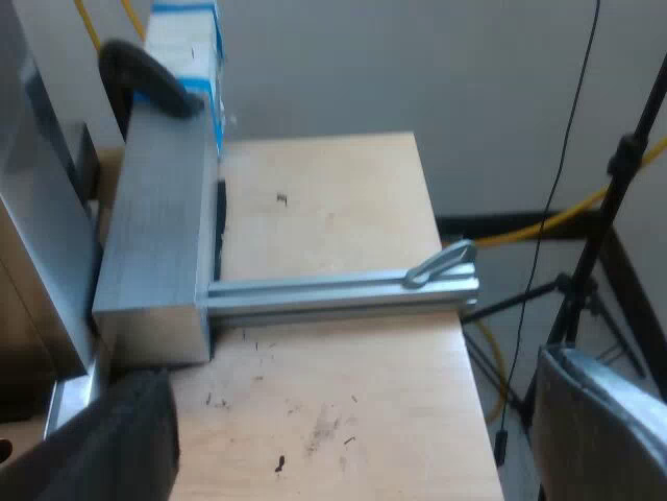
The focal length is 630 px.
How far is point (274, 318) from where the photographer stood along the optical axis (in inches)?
22.65

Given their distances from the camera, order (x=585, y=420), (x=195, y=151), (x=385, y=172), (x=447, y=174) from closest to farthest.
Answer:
(x=585, y=420) < (x=195, y=151) < (x=385, y=172) < (x=447, y=174)

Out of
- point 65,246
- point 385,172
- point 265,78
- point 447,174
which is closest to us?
point 65,246

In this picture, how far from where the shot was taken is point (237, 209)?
26.75 inches

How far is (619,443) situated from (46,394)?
465 mm

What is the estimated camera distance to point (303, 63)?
1.23 m

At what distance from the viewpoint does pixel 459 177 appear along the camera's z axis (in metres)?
1.49

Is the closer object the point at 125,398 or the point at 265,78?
the point at 125,398

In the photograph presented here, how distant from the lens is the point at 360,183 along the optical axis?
70.9 centimetres

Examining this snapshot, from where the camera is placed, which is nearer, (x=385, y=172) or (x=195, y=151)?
(x=195, y=151)

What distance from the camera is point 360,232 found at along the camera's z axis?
2.155ft

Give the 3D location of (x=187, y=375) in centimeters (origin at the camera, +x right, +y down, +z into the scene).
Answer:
(-13.2, 9.6, 54.3)

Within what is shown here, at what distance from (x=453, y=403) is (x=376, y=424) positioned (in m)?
0.07

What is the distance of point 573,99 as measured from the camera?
1.35 meters

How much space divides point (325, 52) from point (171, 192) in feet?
2.41

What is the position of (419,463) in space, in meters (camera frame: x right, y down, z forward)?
(0.059, 0.155, 0.490)

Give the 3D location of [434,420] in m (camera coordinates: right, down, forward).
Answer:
(0.073, 0.127, 0.515)

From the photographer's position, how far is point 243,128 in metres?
1.33

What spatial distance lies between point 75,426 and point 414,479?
430 mm

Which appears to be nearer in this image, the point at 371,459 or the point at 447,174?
the point at 371,459

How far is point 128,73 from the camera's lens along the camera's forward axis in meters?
0.61

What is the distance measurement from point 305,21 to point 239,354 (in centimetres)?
79.9

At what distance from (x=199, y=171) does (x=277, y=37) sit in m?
0.68
